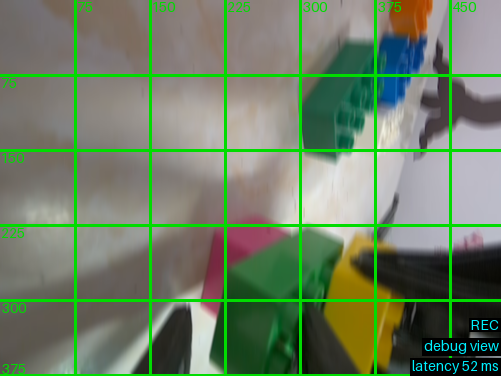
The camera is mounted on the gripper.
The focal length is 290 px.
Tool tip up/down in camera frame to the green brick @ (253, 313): up
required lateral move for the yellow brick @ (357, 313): right
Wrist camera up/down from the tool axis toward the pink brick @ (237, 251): up
